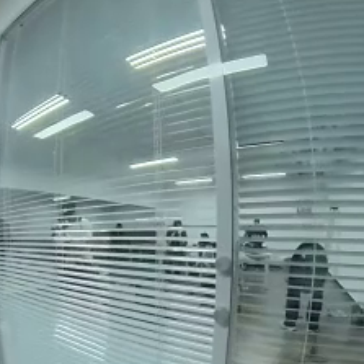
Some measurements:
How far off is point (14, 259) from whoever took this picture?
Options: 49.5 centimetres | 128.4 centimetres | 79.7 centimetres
79.7 centimetres
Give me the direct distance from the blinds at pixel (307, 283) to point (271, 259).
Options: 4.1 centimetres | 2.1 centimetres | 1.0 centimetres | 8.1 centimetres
8.1 centimetres
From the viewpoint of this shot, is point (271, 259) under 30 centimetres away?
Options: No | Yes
No
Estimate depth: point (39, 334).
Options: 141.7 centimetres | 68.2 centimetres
68.2 centimetres
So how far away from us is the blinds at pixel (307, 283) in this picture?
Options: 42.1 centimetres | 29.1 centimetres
42.1 centimetres
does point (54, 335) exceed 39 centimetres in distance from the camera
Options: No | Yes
Yes
